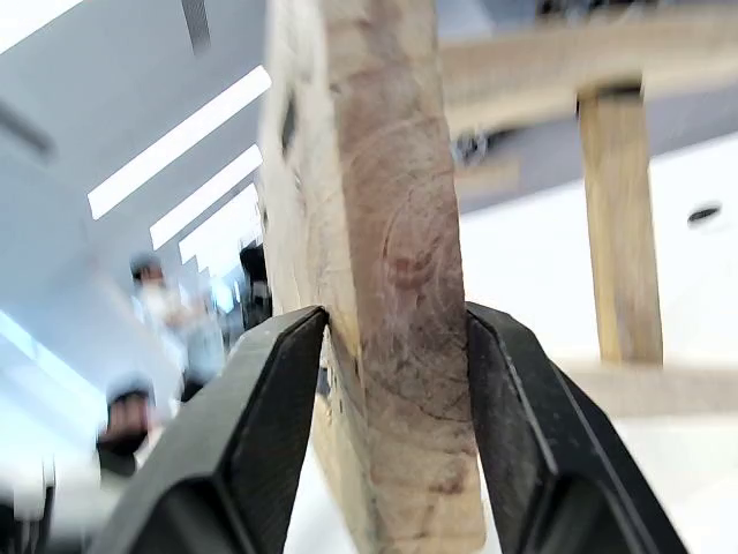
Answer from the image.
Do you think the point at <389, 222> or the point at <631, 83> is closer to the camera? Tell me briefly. The point at <389, 222> is closest.
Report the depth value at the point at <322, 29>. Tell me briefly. The depth is 7.6 cm.
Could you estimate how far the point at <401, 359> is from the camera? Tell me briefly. I'd say 8.5 cm.
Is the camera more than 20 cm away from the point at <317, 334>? No.
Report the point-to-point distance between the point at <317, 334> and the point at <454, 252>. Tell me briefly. Estimated: 4.1 cm.
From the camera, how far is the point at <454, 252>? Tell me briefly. That's 8.5 cm.
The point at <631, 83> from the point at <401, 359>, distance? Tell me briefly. The distance is about 13.6 cm.
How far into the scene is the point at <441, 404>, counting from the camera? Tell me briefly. 8.8 cm.
